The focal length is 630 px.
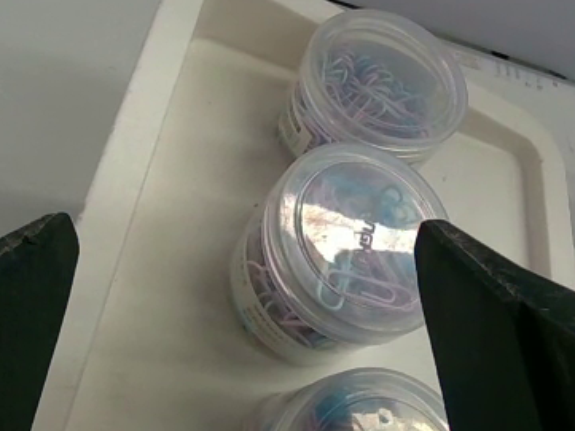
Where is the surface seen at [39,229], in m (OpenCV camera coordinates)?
(-0.053, 0.003, 0.132)

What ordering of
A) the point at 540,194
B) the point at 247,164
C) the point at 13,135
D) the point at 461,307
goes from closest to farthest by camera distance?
the point at 461,307, the point at 247,164, the point at 540,194, the point at 13,135

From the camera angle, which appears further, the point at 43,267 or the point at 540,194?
the point at 540,194

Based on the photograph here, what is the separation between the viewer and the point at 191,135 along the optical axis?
0.745 ft

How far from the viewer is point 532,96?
693 mm

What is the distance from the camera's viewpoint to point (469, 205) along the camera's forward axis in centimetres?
27.0

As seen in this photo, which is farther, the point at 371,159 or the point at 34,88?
the point at 34,88

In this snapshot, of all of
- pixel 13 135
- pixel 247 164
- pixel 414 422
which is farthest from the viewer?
pixel 13 135

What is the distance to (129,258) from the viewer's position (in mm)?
201

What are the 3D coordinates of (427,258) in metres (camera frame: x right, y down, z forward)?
(0.031, 0.009, 0.142)

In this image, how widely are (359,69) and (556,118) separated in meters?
0.546

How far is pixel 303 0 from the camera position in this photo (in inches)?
9.30

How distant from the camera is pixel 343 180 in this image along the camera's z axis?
187mm

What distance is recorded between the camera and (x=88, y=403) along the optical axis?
0.605 feet

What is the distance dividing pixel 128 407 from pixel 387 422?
3.00 inches

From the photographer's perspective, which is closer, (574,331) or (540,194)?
(574,331)

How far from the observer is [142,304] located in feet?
0.651

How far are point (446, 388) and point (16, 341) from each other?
8.5 cm

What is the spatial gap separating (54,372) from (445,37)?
629 mm

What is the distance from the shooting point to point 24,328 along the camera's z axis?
0.123 meters

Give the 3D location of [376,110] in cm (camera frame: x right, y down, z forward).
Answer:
(3.0, -3.6, 21.4)

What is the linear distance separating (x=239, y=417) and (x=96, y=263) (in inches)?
2.71
